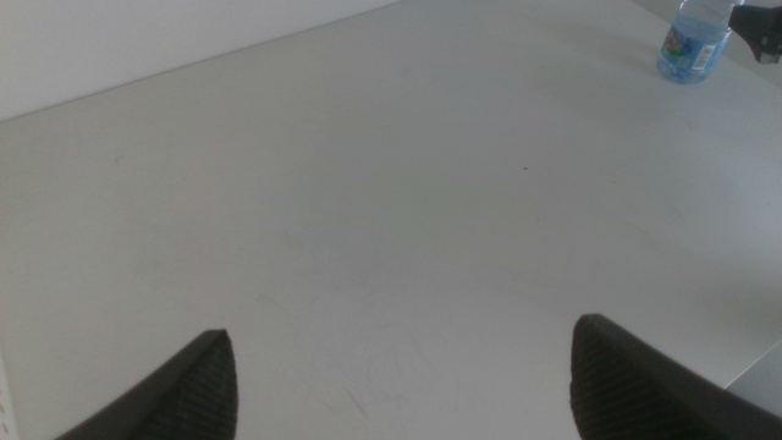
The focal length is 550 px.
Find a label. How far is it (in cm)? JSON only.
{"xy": [690, 54], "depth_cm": 64.7}
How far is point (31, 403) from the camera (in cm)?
39.7
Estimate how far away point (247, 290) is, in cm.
46.4
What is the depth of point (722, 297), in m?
0.474
